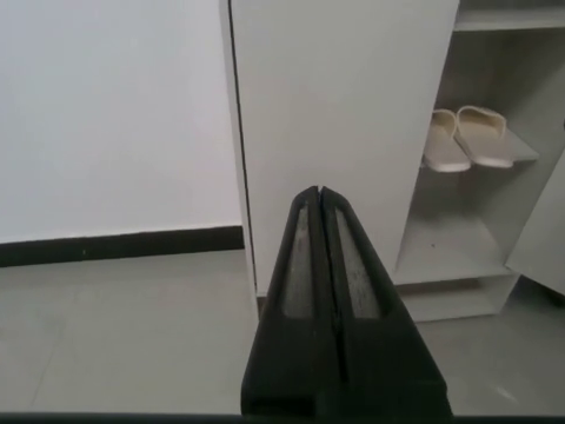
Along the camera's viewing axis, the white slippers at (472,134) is 0.570m out.
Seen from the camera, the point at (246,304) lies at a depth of 0.702m.
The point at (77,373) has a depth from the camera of 0.612m.
